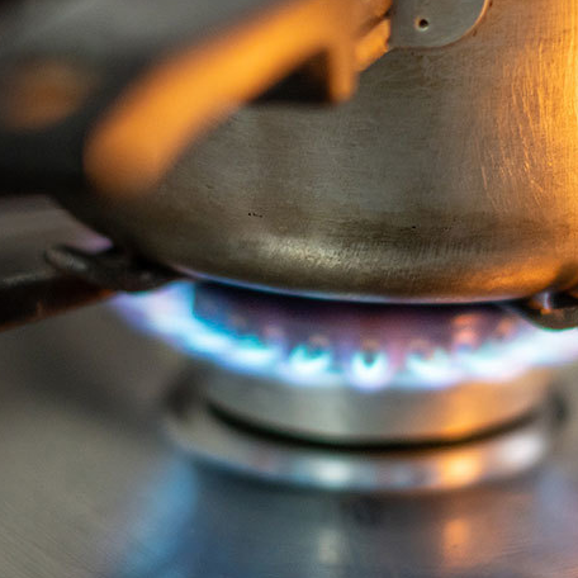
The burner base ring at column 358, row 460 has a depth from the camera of 38.1 cm.
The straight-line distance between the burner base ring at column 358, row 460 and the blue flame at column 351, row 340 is 2.5 cm.
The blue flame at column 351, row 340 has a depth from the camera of 36.9 cm.
